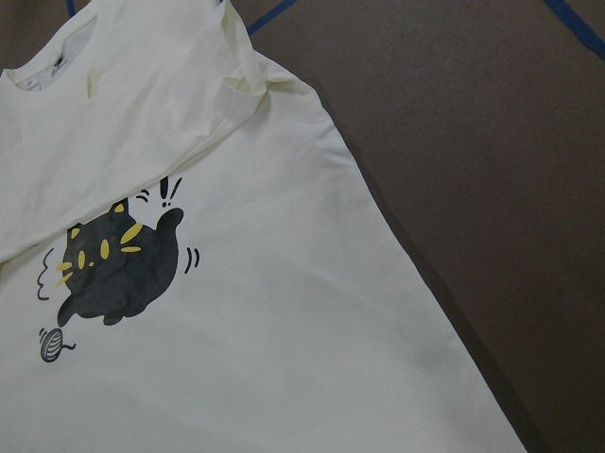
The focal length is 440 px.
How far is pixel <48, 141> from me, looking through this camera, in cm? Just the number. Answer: 48.8
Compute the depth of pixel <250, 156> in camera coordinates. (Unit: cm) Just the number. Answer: 37.1
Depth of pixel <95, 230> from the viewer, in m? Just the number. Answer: 0.425
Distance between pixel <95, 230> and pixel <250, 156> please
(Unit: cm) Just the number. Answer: 17.8
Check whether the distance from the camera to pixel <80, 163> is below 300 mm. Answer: No
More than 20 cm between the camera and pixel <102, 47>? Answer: Yes
